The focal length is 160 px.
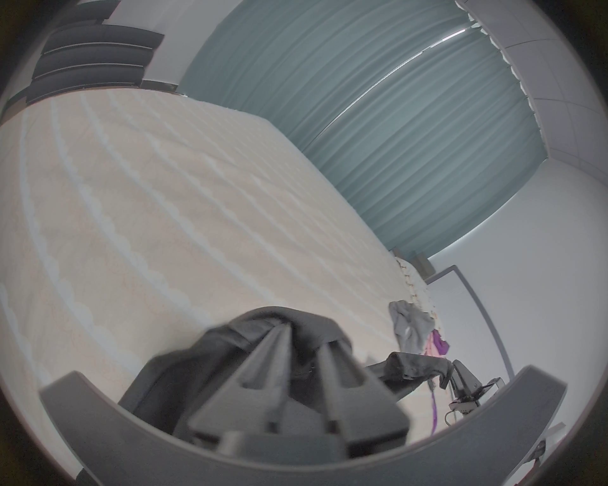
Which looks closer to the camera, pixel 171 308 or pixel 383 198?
pixel 171 308

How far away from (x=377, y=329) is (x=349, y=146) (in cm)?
133.2

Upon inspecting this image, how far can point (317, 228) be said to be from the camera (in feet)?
1.534

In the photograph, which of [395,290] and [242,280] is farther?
[395,290]

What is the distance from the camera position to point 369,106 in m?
1.005

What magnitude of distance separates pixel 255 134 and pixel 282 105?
2.881 ft

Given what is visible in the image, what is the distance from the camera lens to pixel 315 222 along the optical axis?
48.0cm

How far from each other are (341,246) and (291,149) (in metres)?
0.684

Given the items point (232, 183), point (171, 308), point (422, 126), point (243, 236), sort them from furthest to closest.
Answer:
point (422, 126) > point (232, 183) > point (243, 236) > point (171, 308)

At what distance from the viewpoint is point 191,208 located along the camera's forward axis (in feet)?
0.660

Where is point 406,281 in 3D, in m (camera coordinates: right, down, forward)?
(0.777, 0.295, 1.097)

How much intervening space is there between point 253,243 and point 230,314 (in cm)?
11.9

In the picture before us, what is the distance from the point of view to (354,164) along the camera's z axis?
1.281 m

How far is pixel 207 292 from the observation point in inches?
6.33

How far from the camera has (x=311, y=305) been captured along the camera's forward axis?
10.57 inches

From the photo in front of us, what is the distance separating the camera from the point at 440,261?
1395 millimetres

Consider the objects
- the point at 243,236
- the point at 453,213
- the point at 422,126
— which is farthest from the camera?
the point at 453,213

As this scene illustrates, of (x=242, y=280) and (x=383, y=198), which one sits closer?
(x=242, y=280)

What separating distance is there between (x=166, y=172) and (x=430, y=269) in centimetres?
195.3

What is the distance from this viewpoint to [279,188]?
0.436m

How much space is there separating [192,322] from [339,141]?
57.80 inches

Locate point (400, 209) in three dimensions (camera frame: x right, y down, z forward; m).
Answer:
(0.904, -0.313, 1.385)

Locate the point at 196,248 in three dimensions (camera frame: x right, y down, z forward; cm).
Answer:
(-13.1, 0.7, 17.8)
